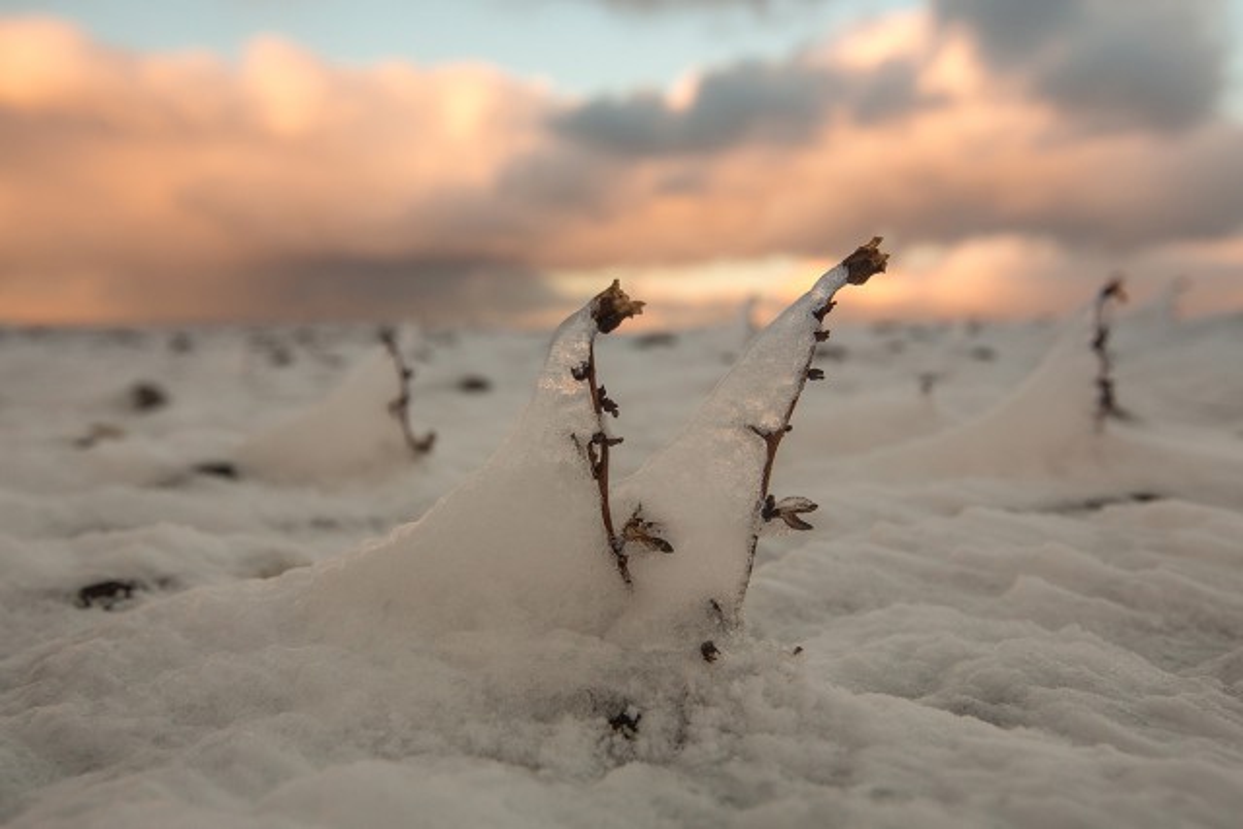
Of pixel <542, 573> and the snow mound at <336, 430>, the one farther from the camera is the snow mound at <336, 430>.
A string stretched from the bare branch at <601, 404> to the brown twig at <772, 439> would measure 62 millimeters.
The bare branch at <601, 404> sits 460 millimeters from the camera.
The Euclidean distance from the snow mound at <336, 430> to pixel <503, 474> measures 458 millimeters.
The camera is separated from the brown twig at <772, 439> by 464 millimeters.
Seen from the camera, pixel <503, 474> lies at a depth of 483 millimeters.
